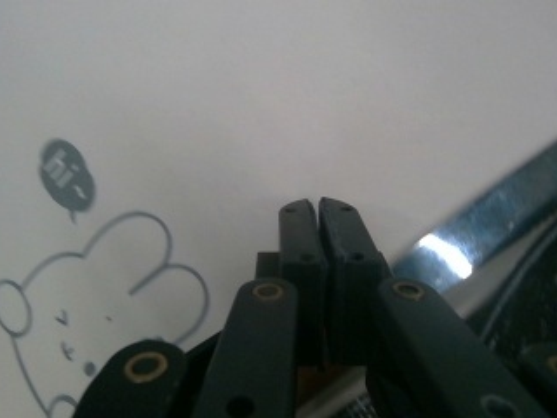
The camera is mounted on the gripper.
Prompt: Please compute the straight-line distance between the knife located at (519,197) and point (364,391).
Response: About 0.069 m.

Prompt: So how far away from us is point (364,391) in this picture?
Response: Depth: 0.091 m.

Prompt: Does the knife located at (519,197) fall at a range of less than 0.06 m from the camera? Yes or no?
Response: no

